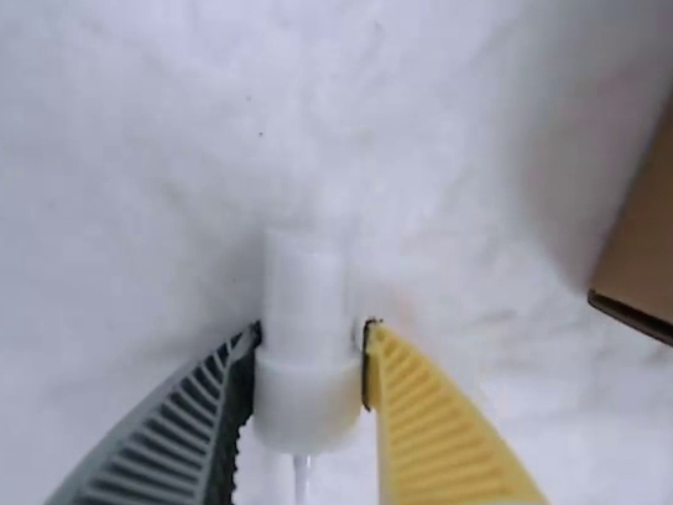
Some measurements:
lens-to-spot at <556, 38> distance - 0.129 metres.
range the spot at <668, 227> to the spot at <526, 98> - 0.041 metres.
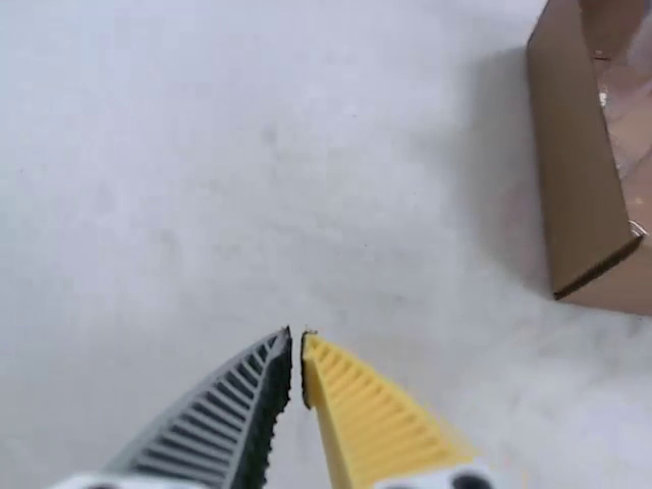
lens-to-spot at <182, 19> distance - 0.235 metres.
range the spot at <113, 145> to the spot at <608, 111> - 0.232 metres.
